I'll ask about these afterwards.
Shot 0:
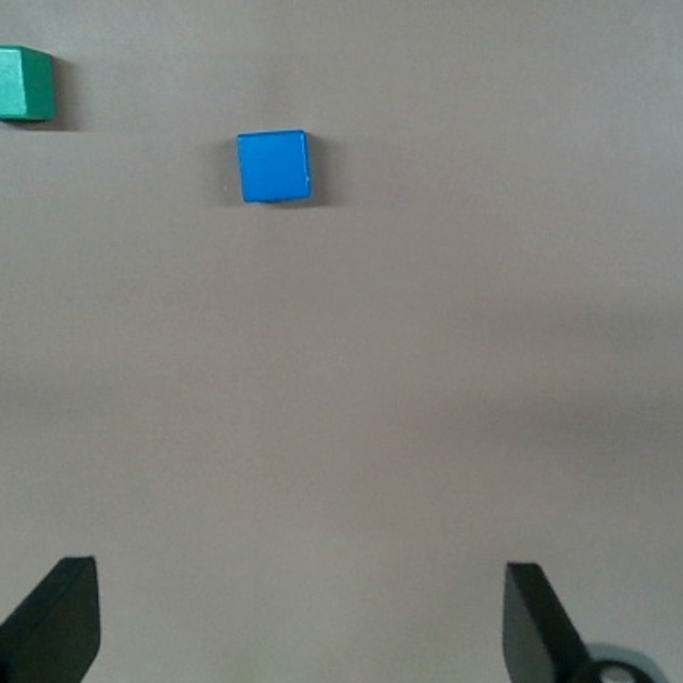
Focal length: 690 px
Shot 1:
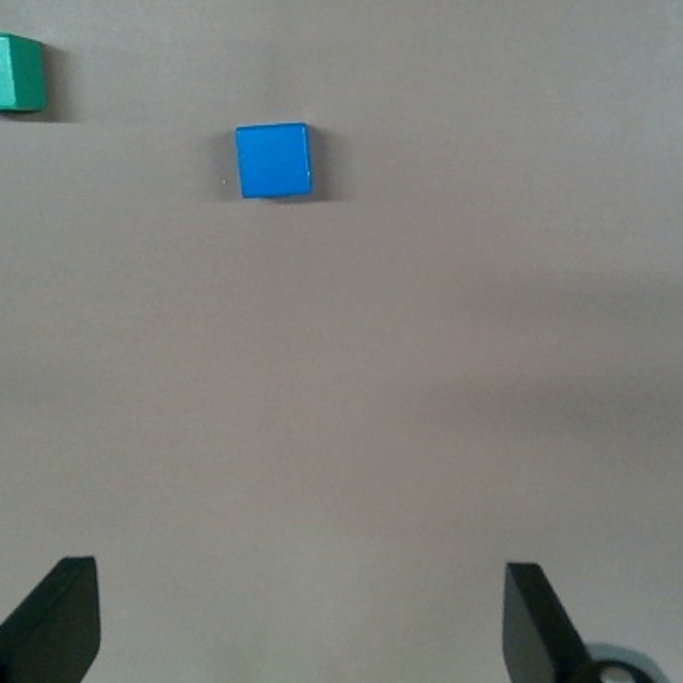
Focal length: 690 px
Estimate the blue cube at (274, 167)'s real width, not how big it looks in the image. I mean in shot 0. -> About 5.3 cm.
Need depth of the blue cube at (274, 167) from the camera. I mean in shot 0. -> About 51.0 cm.
